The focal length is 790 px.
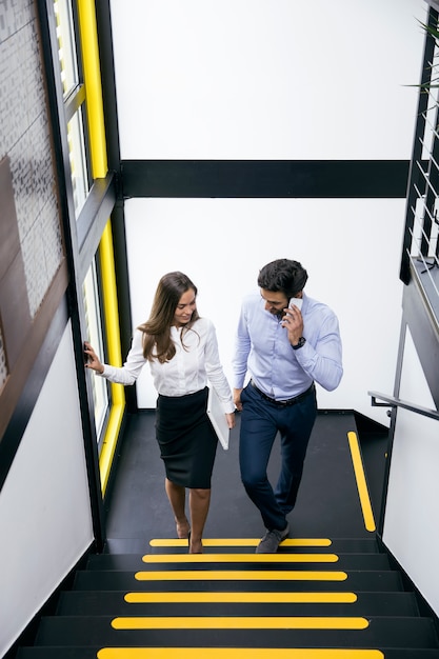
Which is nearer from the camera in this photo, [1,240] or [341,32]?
[1,240]

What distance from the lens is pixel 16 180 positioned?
8.61 ft

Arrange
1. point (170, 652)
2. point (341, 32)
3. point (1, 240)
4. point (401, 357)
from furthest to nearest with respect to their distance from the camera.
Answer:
point (341, 32)
point (401, 357)
point (170, 652)
point (1, 240)

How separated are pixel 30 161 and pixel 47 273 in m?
0.49

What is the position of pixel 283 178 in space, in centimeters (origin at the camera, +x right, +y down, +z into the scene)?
(44, -103, 538)

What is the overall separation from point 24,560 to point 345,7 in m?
3.80

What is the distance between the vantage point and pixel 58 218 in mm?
3375

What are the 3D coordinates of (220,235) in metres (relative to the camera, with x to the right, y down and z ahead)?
(0.01, -0.67, 5.59)

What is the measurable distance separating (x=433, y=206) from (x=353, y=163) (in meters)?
1.69

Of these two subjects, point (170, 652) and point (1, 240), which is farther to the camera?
point (170, 652)

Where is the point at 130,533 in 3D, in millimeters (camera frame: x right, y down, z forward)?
(-562, 1280, 4965)

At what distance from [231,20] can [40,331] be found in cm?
290

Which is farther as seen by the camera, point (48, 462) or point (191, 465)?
point (191, 465)

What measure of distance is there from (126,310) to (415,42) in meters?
2.65

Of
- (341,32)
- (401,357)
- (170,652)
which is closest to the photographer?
(170,652)

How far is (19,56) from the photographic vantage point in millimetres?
2680

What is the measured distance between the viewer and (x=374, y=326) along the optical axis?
19.1 ft

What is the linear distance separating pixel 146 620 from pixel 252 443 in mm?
1133

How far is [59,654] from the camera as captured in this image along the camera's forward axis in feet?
9.76

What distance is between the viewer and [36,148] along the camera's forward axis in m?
2.93

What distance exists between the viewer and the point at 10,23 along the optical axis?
2545mm

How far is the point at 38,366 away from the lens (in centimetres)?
296

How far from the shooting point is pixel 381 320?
5797mm
